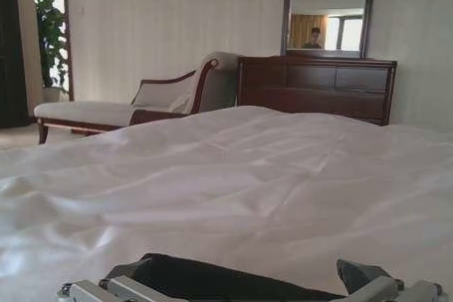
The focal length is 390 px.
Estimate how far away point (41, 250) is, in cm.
33.2
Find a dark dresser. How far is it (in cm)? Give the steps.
Position in the image: (354, 89)
Edges: (239, 81), (392, 93)
Apparent span = sqrt((392 - 239)**2 + (93 - 81)**2) = 153 px
True span ~ 112.6 cm
Depth = focal length * true span / apparent span = 390 * 112.6 / 153 = 287.0 cm
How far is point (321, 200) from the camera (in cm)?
49.2
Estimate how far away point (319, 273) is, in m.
0.32
